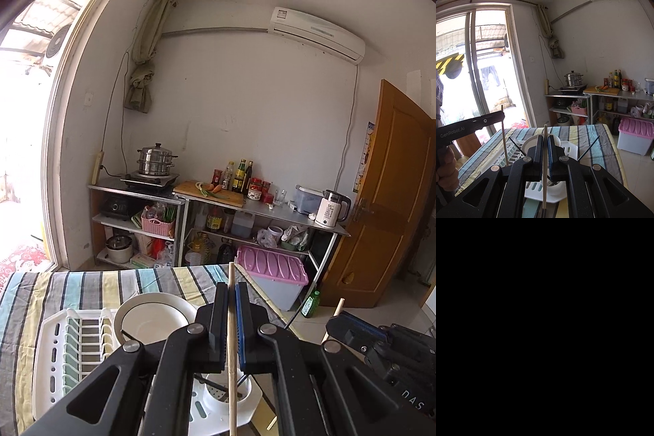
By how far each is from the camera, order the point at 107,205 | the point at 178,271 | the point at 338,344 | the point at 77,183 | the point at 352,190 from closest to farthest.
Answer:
the point at 338,344, the point at 178,271, the point at 77,183, the point at 107,205, the point at 352,190

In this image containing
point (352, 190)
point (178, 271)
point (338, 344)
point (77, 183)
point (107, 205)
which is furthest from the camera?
point (352, 190)

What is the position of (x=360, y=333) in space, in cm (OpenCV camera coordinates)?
(10.6, 8.5, 10.8)

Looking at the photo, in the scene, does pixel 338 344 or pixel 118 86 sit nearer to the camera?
pixel 338 344

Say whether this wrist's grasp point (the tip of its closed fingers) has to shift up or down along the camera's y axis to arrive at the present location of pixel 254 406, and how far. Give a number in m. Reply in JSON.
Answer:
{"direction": "down", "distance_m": 0.257}

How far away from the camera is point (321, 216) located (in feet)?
4.07

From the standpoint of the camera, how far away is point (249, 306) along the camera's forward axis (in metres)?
0.09

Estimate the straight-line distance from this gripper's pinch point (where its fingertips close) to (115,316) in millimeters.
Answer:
274

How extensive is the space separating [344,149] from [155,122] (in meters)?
1.62

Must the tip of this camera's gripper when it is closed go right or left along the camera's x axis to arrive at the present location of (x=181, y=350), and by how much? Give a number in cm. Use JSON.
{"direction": "left", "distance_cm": 2.3}

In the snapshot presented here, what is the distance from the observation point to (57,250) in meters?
1.11

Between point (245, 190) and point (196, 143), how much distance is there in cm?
55.6

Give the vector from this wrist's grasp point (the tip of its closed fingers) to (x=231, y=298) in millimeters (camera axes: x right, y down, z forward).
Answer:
(-1, 1, -15)

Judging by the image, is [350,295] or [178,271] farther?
[350,295]

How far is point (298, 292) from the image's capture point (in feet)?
4.38

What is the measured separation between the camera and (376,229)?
1263 millimetres

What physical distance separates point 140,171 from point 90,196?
430 mm

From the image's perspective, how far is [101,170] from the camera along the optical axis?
134.3 centimetres

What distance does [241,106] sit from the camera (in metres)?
1.47

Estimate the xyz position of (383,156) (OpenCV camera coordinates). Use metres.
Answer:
(1.170, -0.475, 1.077)

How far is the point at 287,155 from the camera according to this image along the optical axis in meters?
1.53

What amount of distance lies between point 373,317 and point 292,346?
7.138 feet

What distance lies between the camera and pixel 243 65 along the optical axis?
1.35 m

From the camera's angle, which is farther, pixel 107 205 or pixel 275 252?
pixel 275 252

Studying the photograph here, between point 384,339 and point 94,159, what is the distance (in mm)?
1606

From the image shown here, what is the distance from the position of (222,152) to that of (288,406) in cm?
166.2

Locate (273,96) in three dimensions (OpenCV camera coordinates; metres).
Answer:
(0.422, -0.989, 1.409)
